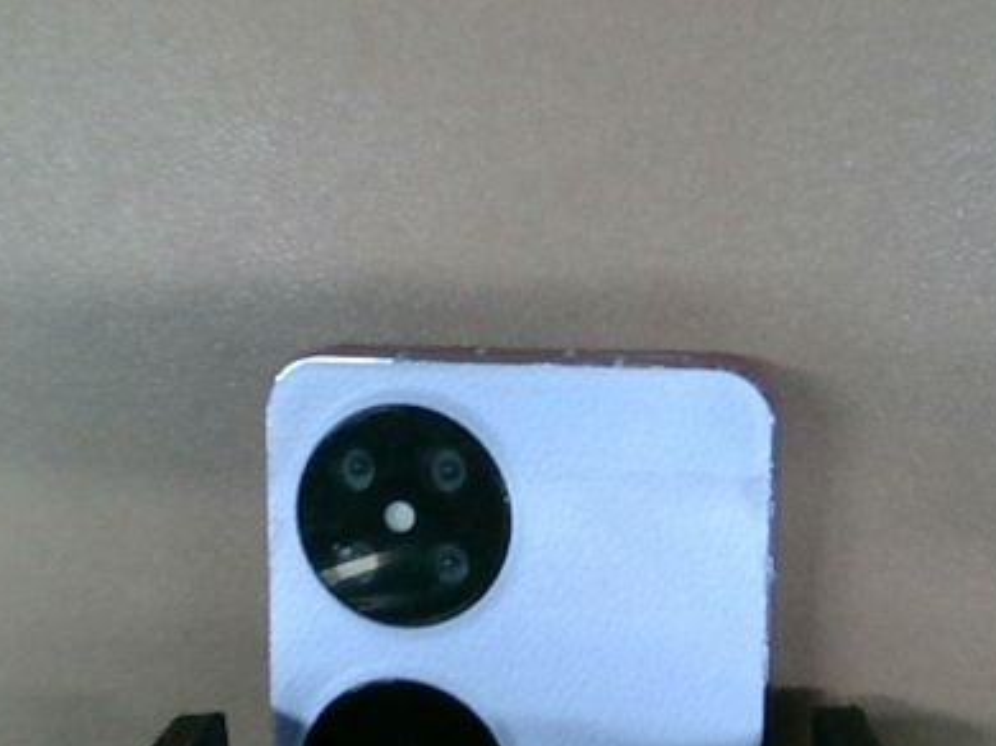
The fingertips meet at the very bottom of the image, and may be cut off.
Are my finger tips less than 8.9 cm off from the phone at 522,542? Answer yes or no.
Yes.
